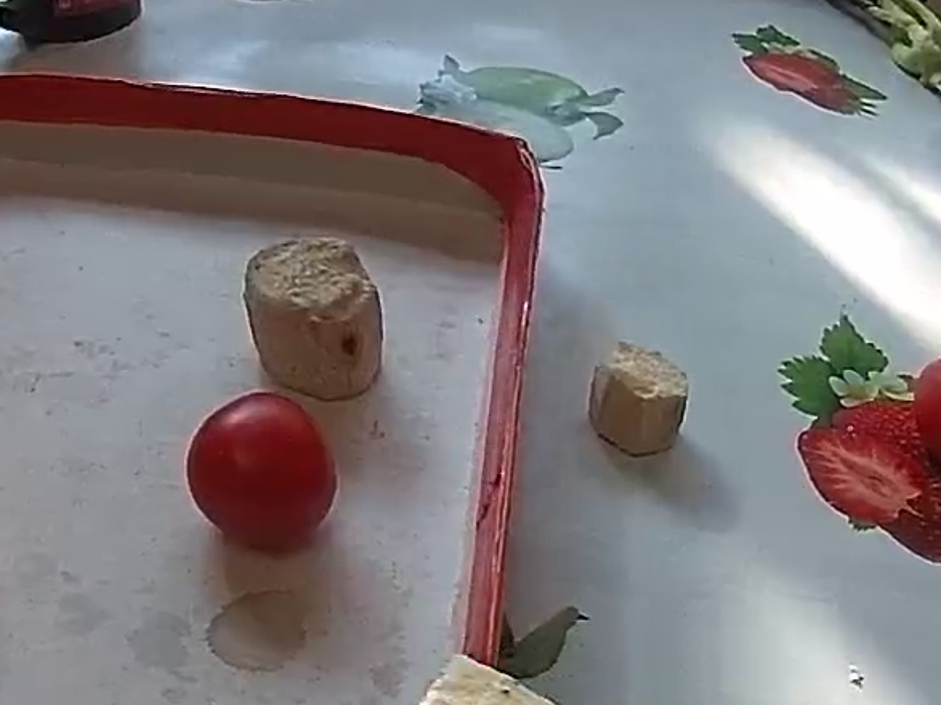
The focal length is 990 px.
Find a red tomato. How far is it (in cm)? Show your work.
Position in the image: (258, 470)
Edge pixels: (226, 404), (299, 549)
Size in pixels = √((299 − 226)² + (549 − 404)²) = 162 px
Physical size ≈ 3.4 cm
Distance = focal length × physical size / size in pixels = 990 × 3.4 / 162 = 20.8 cm
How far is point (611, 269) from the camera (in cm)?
30.5
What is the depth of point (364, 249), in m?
0.29
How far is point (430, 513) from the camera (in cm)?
23.0
